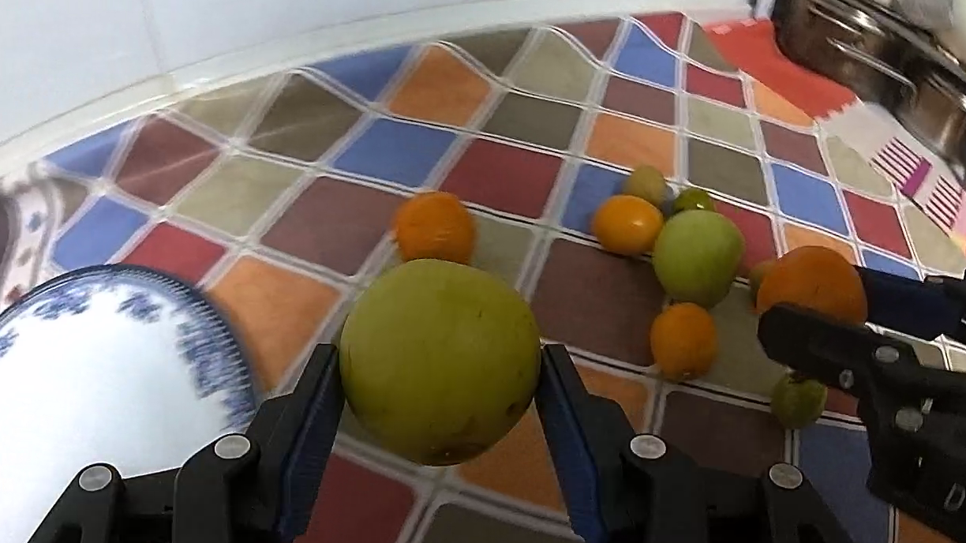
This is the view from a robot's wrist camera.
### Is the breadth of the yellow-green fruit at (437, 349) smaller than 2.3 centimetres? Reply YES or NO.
NO

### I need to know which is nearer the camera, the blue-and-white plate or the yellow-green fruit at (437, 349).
The yellow-green fruit.

